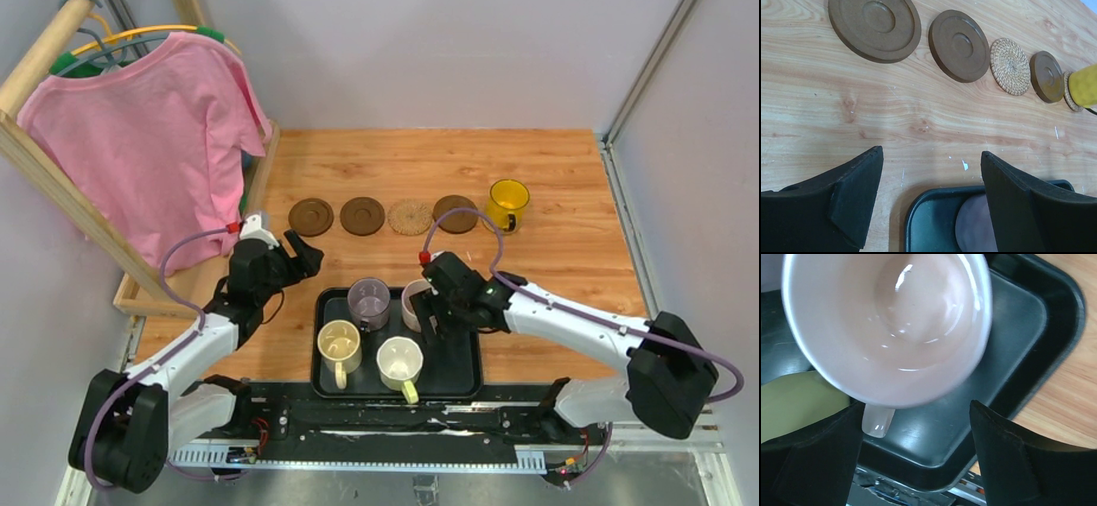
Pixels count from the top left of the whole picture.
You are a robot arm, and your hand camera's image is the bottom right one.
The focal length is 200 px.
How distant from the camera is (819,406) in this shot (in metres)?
0.157

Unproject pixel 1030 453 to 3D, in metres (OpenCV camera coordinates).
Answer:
(0.032, 0.023, 0.063)

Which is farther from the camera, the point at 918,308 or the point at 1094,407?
the point at 1094,407

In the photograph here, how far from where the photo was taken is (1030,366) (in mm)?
164

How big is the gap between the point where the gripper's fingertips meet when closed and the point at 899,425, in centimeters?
8.2

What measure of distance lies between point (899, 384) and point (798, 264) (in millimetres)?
68

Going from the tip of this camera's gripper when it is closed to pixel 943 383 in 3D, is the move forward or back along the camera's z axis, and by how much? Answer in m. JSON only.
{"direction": "back", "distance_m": 0.051}

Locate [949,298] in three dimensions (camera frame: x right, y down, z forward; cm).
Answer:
(1.6, -5.8, 14.8)

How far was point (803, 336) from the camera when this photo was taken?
0.093 metres

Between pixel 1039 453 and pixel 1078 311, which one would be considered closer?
pixel 1039 453

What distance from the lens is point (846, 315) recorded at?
11.8 cm

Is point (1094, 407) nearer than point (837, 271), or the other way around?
point (837, 271)

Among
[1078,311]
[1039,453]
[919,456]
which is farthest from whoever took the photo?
[919,456]

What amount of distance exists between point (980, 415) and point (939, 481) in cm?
14.4

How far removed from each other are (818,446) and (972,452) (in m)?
0.157

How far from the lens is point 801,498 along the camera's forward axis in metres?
0.073

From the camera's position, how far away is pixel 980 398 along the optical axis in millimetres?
193

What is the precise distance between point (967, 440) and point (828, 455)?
154 millimetres

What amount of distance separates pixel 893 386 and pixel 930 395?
0.90 inches

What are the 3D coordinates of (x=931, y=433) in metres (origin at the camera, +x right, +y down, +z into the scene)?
(0.005, 0.058, 0.219)

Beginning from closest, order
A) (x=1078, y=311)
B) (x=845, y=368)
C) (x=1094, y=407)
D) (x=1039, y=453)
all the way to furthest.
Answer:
1. (x=1039, y=453)
2. (x=845, y=368)
3. (x=1078, y=311)
4. (x=1094, y=407)

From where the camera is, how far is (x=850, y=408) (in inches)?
4.72

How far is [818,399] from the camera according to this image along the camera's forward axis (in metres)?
0.159

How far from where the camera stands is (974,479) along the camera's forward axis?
254 millimetres

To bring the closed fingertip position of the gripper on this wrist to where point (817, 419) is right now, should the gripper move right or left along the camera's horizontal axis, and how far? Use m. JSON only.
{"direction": "left", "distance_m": 0.076}

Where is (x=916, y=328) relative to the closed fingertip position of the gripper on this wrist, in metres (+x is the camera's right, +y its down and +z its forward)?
(-0.002, -0.059, 0.011)

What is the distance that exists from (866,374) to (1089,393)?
0.621ft
